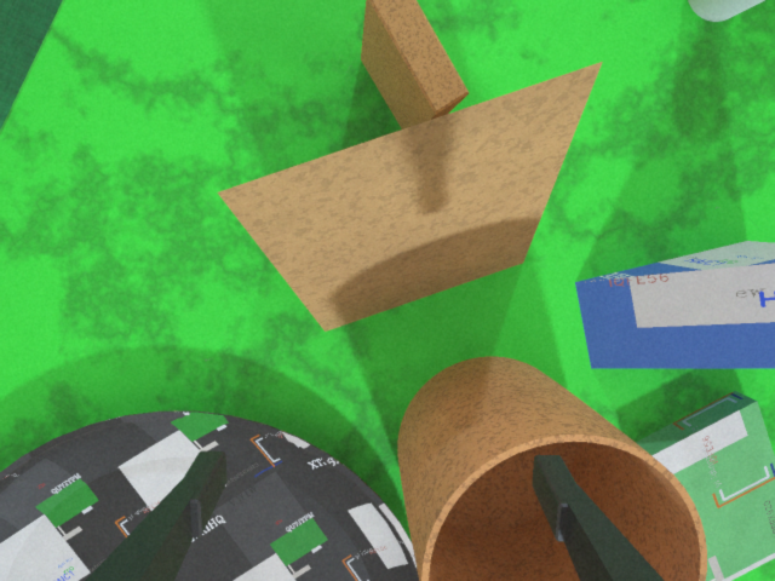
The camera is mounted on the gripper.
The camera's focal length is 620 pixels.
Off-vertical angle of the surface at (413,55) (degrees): 89 degrees
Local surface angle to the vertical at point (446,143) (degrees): 26 degrees
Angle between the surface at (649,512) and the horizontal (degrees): 90 degrees
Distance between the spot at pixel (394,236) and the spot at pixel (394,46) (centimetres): 5.8 cm
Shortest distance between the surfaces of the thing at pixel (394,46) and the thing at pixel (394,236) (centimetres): 0.6 cm
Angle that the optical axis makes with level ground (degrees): 82 degrees
